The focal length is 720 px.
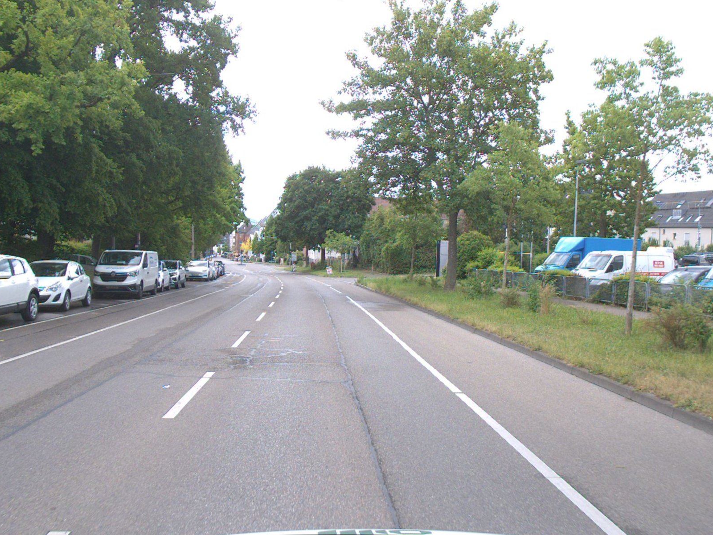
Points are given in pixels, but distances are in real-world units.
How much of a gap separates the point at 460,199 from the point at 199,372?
701 inches

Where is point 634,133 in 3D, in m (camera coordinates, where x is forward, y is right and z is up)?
(13.06, 5.00, 2.30)

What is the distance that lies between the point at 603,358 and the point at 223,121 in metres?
34.4

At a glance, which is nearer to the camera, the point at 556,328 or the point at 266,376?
the point at 266,376

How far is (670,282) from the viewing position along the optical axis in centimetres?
2260

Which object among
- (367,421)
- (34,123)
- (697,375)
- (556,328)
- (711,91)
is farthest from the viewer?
(34,123)

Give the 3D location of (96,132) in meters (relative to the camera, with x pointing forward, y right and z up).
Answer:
(27.87, -10.17, 5.04)

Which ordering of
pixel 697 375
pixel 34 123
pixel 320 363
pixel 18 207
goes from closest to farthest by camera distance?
1. pixel 697 375
2. pixel 320 363
3. pixel 34 123
4. pixel 18 207

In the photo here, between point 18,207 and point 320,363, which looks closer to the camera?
point 320,363

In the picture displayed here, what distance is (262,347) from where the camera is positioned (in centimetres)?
1326

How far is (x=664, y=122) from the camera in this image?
12593 millimetres

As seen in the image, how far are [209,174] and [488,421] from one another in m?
37.8

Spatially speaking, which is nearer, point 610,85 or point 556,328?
point 610,85

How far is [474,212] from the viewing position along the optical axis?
27.3 metres

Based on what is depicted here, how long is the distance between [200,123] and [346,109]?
16.3 metres

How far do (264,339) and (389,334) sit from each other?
3.02 meters

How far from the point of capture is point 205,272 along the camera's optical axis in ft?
184

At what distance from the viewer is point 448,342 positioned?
1479 centimetres

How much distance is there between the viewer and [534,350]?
12711 millimetres

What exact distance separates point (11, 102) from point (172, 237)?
37.8 metres

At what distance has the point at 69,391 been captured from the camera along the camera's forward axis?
8.55 metres

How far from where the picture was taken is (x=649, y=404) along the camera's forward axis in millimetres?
8260

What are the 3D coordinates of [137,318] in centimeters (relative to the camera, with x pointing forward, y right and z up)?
(1911, -587, -132)
